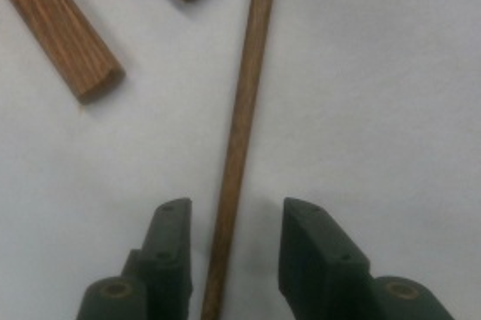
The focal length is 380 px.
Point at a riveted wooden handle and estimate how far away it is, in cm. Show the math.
Location: (78, 52)
Edge pixels: (45, 51), (87, 22)
Apparent size = √((87 − 45)² + (51 − 22)²) = 51 px
True size ≈ 1.6 cm
Distance from the camera = focal length × true size ÷ apparent size = 380 × 1.6 ÷ 51 = 11.9 cm
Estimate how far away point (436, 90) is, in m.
0.109
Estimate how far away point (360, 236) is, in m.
0.115
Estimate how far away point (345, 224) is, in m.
0.115
